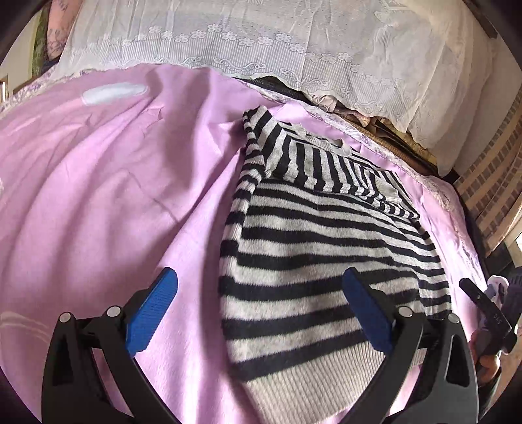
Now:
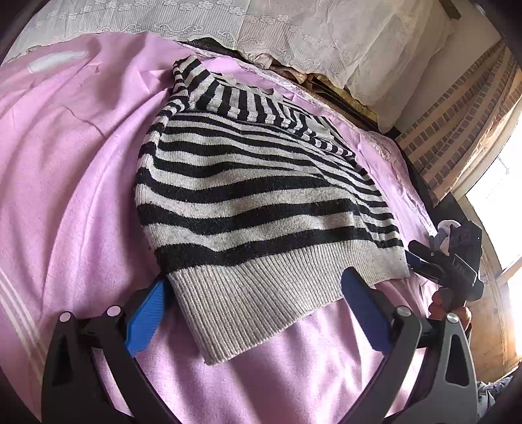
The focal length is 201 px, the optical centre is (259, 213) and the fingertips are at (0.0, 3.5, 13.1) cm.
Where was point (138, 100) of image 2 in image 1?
[212, 171]
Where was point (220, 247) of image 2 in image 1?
[295, 344]
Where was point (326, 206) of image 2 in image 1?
[392, 298]
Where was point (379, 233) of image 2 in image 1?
[433, 305]
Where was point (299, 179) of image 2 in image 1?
[373, 273]
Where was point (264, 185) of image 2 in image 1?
[341, 281]
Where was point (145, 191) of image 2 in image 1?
[231, 304]
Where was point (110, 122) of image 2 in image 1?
[184, 207]
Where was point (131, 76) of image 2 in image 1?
[201, 135]
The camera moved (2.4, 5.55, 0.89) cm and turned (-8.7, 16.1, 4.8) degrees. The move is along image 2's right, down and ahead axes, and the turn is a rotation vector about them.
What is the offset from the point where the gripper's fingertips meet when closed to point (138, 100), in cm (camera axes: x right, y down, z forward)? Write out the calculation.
Same point in image 1: (212, 171)
Lens distortion: too large to triangulate
Estimated depth ≈ 16.1 cm
Right of the camera ≈ -12.9 cm
Down from the camera ≈ -12.0 cm
From the fingertips = (right, down, depth) - fingertips = (-12.9, -12.0, 16.1) - (0.0, 3.5, 13.1) = (-12.9, -15.5, 3.0) cm
Between the fingers? no
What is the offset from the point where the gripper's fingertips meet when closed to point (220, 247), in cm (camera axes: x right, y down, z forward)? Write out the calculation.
Same point in image 1: (295, 344)
Lens distortion: too large to triangulate
Estimated depth ≈ 13.6 cm
Right of the camera = (x - centre x) * depth / focal length = (220 - 259) * 13.6 / 201 = -2.6 cm
Down from the camera = (y - centre y) * depth / focal length = (247 - 213) * 13.6 / 201 = 2.3 cm
From the fingertips = (right, down, depth) - fingertips = (-2.6, 2.3, 13.6) - (0.0, 3.5, 13.1) = (-2.6, -1.2, 0.5) cm
Between the fingers? maybe
